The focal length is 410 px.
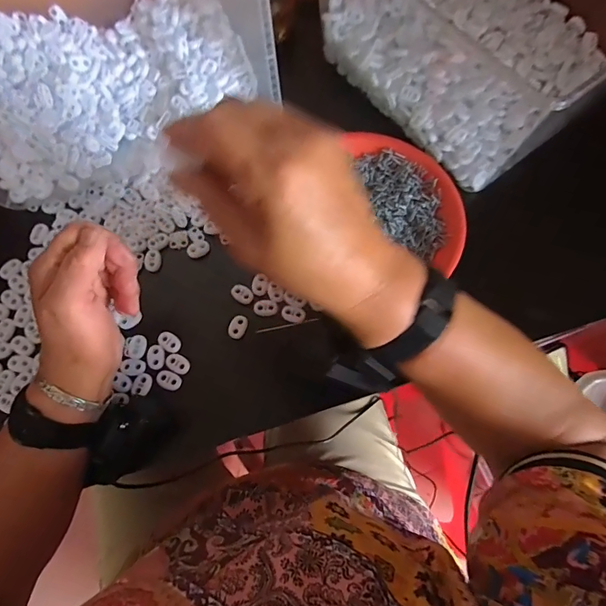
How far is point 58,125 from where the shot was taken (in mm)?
422

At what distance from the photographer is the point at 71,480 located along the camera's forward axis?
0.298 m

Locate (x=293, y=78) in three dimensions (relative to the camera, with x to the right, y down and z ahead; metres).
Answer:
(-0.014, -0.289, 0.550)

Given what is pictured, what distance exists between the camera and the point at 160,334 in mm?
378

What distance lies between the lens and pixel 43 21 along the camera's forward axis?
1.378ft

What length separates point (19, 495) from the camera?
0.271 meters

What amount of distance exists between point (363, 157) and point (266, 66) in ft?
0.424

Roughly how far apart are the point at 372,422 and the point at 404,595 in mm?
291

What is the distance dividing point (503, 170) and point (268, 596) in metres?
0.445

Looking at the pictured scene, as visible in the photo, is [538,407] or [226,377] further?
[226,377]

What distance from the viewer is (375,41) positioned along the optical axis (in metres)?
0.466

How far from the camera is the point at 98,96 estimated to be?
0.434m

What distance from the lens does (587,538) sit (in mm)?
207

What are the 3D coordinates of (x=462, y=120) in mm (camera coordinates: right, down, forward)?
(168, -191, 454)

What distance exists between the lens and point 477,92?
45.1cm

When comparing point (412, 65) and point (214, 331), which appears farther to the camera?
point (412, 65)

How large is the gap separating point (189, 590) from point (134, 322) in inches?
9.21

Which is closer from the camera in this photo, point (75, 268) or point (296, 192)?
point (296, 192)

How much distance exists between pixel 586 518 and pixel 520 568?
44 mm

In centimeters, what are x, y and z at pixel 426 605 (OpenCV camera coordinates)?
(6.7, 16.6, 21.8)

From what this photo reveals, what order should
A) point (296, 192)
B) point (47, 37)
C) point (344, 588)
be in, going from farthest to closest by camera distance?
point (47, 37), point (344, 588), point (296, 192)

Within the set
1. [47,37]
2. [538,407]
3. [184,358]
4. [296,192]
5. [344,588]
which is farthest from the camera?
[47,37]

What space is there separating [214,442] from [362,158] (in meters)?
0.328
